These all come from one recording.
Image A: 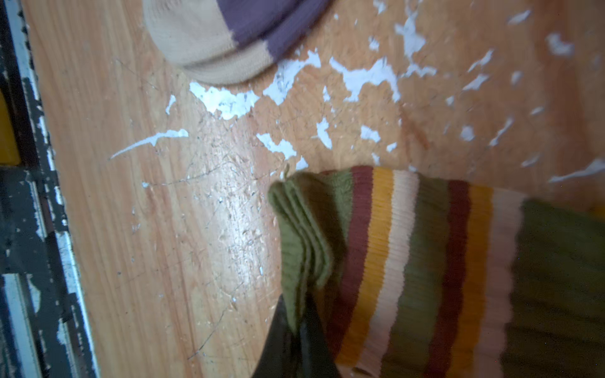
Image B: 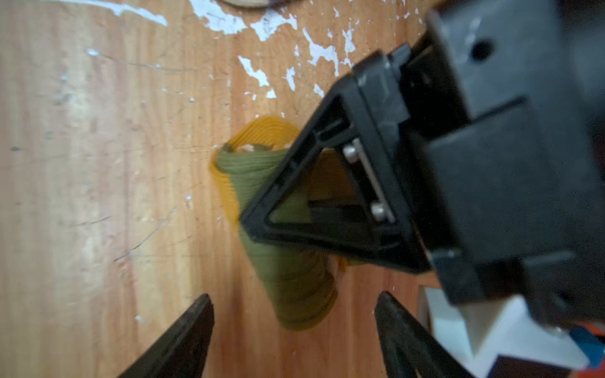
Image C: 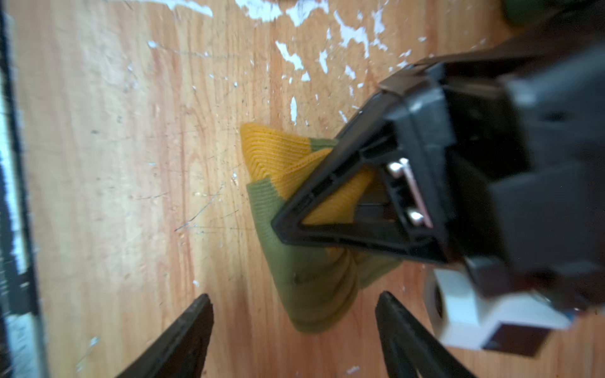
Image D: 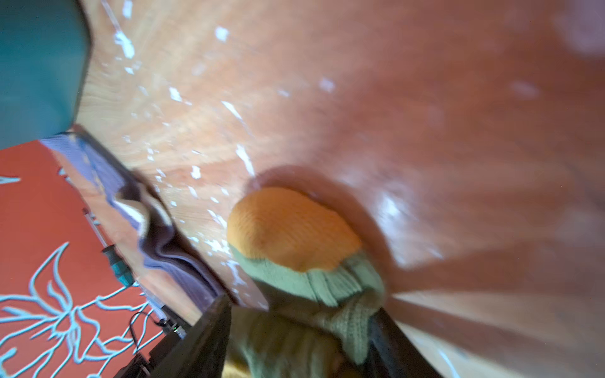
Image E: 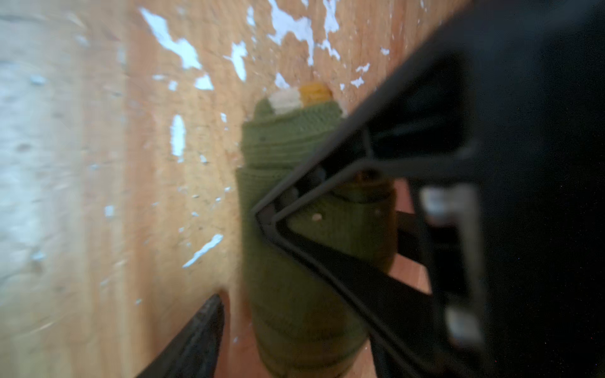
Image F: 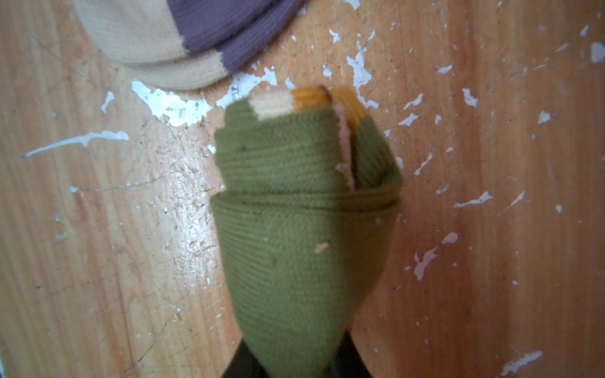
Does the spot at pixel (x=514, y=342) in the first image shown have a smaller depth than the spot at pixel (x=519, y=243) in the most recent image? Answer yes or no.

yes

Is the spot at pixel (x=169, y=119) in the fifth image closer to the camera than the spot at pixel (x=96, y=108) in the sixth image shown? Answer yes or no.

yes

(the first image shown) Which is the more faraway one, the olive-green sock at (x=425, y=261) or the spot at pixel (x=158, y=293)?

the spot at pixel (x=158, y=293)

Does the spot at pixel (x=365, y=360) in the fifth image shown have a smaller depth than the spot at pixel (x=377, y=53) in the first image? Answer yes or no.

no

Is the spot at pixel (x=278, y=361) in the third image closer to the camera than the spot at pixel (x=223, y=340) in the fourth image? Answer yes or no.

no

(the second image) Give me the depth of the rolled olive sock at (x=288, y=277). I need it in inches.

about 4 inches

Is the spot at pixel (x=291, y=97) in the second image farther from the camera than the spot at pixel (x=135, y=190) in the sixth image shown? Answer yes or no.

yes

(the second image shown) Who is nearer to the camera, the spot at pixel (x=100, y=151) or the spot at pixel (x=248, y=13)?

the spot at pixel (x=100, y=151)

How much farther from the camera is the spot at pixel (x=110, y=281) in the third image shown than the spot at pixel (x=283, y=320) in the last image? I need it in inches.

2 inches

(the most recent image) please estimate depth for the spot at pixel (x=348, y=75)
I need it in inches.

about 4 inches

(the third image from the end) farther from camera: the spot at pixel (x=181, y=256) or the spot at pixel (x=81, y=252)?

the spot at pixel (x=81, y=252)

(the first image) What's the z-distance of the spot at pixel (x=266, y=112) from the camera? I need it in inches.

about 4 inches

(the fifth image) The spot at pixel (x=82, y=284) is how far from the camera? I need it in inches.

about 3 inches

